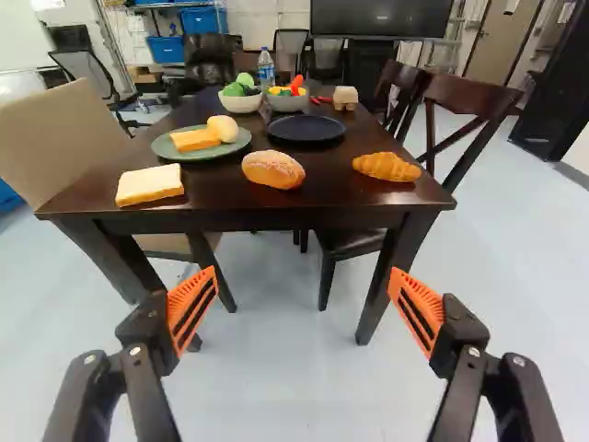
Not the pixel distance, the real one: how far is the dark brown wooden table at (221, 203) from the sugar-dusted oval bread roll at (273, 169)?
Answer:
0.11 meters
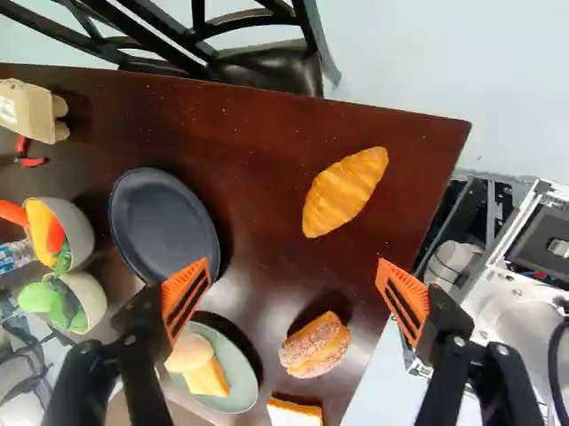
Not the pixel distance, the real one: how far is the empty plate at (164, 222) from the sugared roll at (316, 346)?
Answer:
0.33 meters
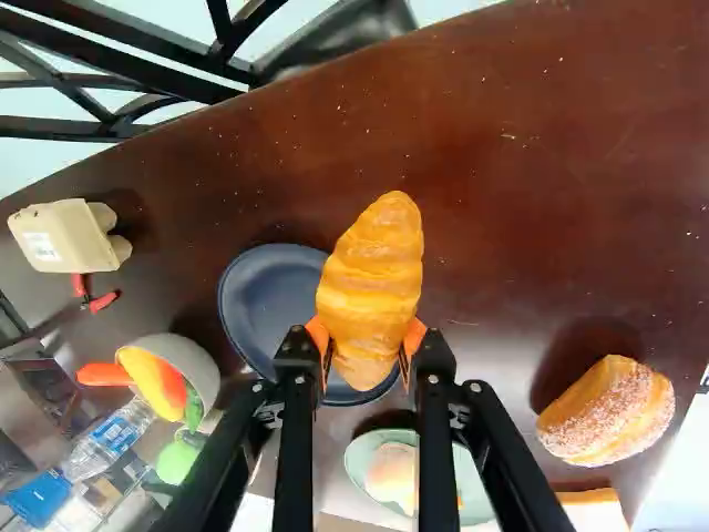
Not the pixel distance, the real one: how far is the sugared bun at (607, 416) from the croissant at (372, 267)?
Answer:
0.26 meters
